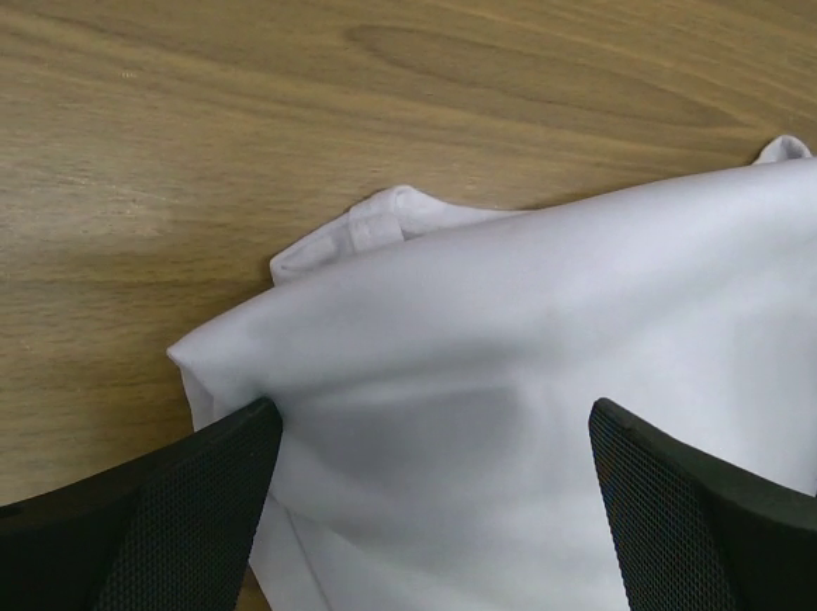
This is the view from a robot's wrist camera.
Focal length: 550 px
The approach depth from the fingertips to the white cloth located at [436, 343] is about 13 millimetres.
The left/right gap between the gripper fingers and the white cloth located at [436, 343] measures 2 millimetres to the right.
